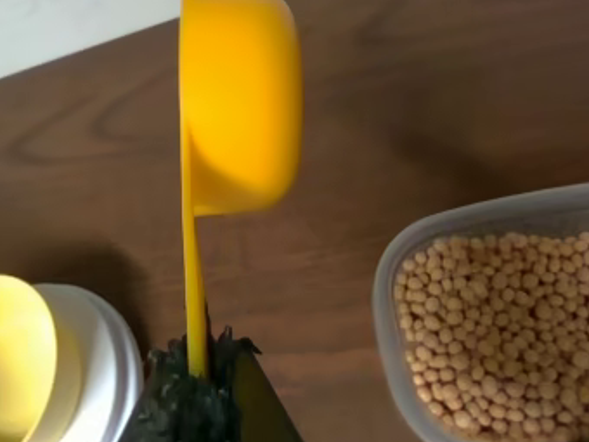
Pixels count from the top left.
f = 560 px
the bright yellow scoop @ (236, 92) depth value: 110 mm.
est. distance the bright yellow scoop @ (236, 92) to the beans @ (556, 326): 228 mm.
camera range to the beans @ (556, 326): 284 mm.
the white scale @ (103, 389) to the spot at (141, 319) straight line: 66 mm.
